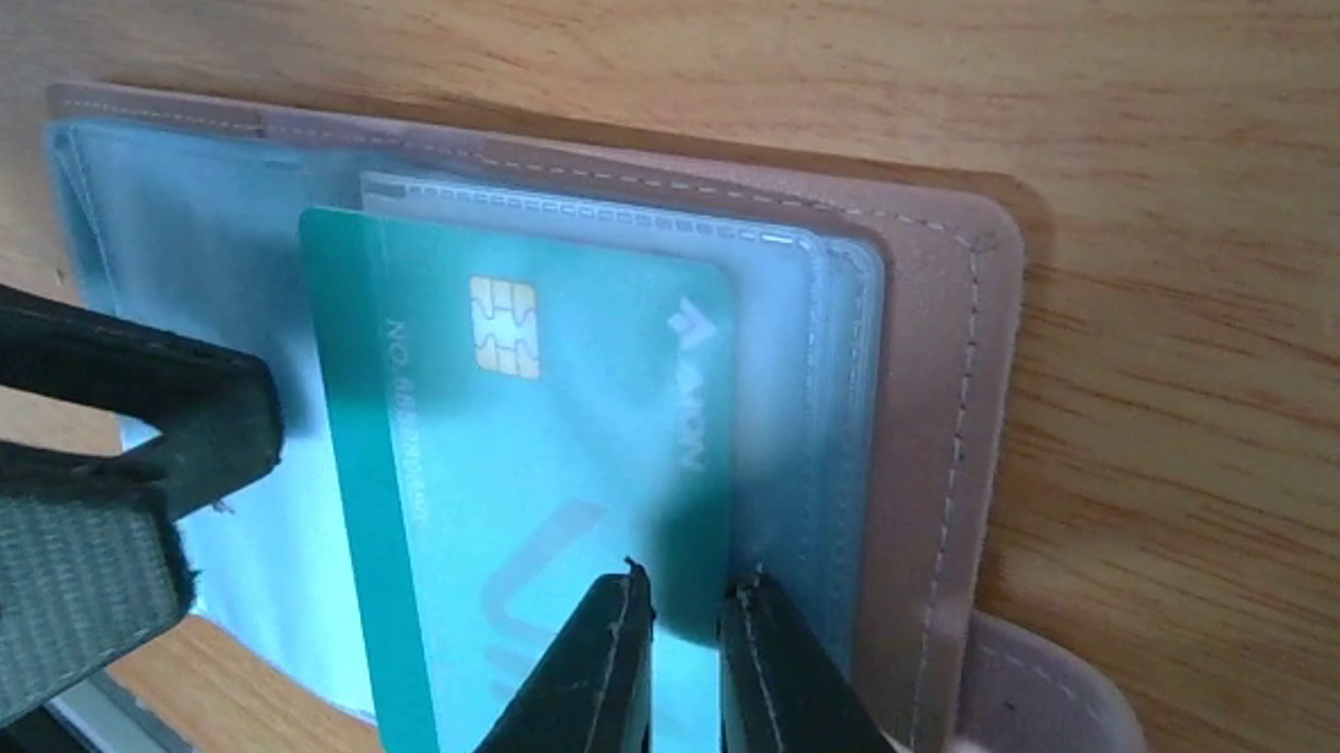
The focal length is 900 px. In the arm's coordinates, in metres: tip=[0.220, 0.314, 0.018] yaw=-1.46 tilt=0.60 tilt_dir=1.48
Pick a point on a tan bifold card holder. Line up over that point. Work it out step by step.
Tan bifold card holder: at (184, 191)
Where the gripper would land: (695, 611)
Offset right in the image ≈ -0.087 m
Offset up in the image ≈ 0.037 m
Image right, in the arm's axes = (cos(yaw), sin(yaw)) = (cos(-1.46), sin(-1.46)) = (0.111, -0.994)
Image up, in the arm's axes = (-sin(yaw), cos(yaw)) = (0.994, 0.111)
Move = offset right × image right + offset up × image up = -0.087 × (0.111, -0.994) + 0.037 × (0.994, 0.111) = (0.027, 0.091) m
New position = tip + move = (0.220, 0.314) + (0.027, 0.091) = (0.247, 0.405) m
Distance to move = √(0.027² + 0.091²) = 0.095 m
Lined up before moving (within 0.02 m)? 0.095 ≥ 0.02, so no
